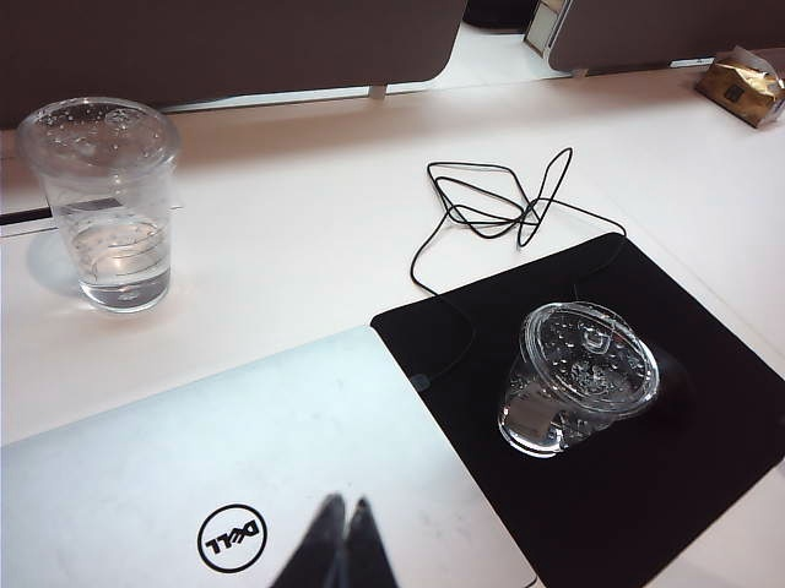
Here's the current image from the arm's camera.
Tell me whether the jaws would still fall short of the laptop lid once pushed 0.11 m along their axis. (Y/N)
Y.
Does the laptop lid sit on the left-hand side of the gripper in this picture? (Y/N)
Y.
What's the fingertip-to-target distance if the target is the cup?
0.303 m, roughly.
